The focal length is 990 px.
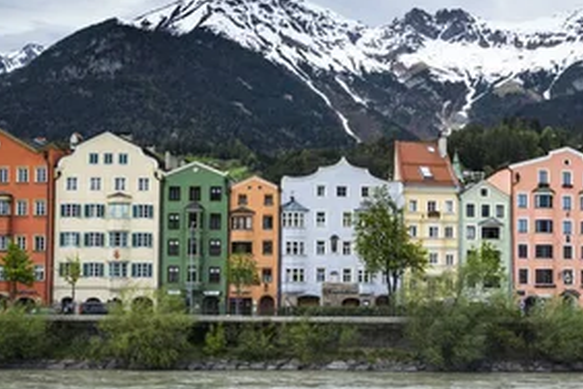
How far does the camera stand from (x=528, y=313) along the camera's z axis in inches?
2643

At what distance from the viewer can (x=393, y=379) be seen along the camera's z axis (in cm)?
5528

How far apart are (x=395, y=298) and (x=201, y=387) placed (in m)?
27.9

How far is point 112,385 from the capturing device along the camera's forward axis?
2023 inches

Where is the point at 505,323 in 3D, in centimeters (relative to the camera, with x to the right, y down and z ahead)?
(1394, 843, 6370)

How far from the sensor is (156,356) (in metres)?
62.4

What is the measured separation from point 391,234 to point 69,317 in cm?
2410

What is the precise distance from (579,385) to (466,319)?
35.0 ft

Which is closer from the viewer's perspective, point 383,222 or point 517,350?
point 517,350

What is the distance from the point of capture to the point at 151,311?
209 ft

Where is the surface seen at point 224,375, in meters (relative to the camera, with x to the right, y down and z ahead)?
(-3.94, 10.66, 58.42)

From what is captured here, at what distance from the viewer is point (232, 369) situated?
203ft

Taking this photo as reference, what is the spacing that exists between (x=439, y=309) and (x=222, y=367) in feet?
46.4

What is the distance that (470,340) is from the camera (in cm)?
6018

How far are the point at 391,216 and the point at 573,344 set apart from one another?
21.2 metres

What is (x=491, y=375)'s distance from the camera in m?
58.7

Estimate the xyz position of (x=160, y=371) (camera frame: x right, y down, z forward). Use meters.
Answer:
(-8.02, 10.86, 61.13)

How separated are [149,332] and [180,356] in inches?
109

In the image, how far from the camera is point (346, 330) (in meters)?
64.3

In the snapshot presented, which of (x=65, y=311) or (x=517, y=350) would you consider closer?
(x=517, y=350)

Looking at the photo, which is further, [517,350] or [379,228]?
[379,228]
